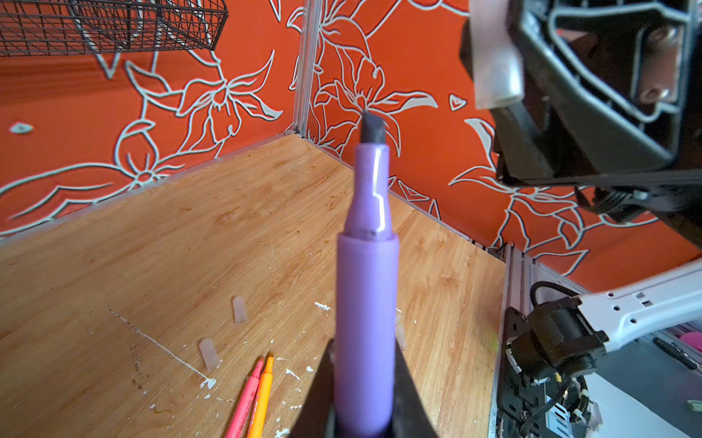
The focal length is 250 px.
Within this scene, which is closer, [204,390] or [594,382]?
[204,390]

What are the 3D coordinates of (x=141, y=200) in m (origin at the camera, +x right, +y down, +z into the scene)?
(-0.414, -0.019, 0.472)

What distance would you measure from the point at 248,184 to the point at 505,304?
0.623 m

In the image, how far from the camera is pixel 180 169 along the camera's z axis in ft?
1.877

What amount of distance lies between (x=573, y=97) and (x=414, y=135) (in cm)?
61.8

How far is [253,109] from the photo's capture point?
670 mm

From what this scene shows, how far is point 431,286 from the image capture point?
0.509 meters

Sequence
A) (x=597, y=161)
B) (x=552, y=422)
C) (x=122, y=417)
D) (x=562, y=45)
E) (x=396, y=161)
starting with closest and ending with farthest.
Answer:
(x=562, y=45)
(x=597, y=161)
(x=122, y=417)
(x=552, y=422)
(x=396, y=161)

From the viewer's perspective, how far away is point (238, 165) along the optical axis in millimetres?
615

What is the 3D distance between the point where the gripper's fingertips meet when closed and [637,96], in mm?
145

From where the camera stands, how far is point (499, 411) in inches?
14.85

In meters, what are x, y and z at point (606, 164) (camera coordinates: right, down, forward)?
(0.105, -0.018, 0.103)

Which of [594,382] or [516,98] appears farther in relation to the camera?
[594,382]

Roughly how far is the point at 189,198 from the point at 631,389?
92.9cm

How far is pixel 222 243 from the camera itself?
0.453 metres

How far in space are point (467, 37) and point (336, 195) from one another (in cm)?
55.2

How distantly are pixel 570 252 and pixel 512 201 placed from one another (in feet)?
0.599

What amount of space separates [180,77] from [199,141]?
135 millimetres

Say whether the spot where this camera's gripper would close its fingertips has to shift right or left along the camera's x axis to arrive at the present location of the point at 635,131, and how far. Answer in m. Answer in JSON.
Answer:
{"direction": "right", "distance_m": 0.102}

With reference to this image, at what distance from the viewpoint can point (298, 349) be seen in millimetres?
364

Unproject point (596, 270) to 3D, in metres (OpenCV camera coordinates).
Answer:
(0.589, 0.138, 0.603)

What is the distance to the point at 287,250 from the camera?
479 millimetres

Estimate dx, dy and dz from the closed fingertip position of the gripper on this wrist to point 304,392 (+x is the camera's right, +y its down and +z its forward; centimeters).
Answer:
(-7.1, 17.8, 23.7)

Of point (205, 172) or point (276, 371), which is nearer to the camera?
point (276, 371)

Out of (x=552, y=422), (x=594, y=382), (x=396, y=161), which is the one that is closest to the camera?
(x=552, y=422)

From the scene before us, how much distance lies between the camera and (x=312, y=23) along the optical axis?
2.190 feet

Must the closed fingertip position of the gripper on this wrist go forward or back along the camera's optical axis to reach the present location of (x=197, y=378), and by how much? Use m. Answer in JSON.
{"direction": "forward", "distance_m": 0.218}
